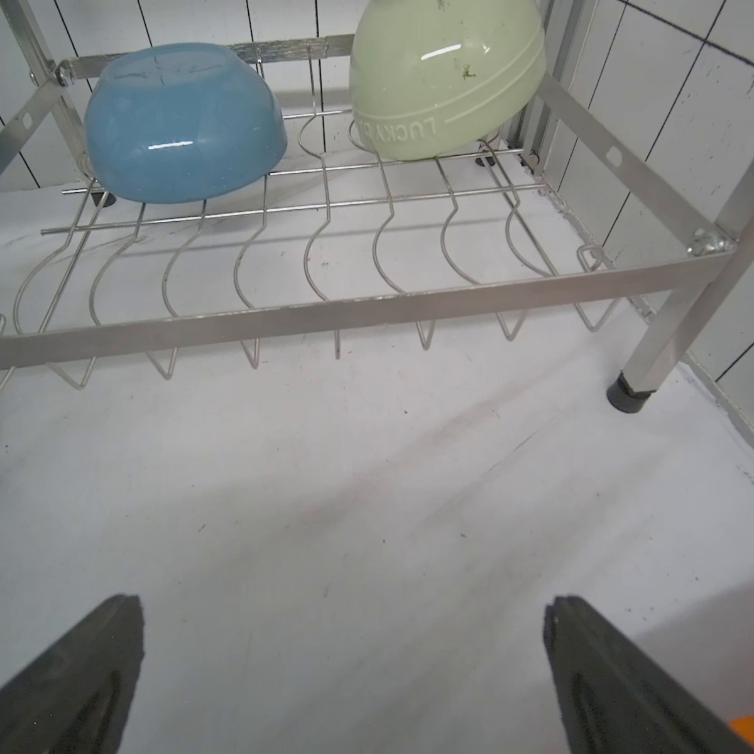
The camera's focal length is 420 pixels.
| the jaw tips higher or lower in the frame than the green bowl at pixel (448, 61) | lower |
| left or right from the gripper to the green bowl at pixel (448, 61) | right |
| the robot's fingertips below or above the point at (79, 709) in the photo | above |
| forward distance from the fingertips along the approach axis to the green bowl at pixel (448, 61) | 7.6 in |
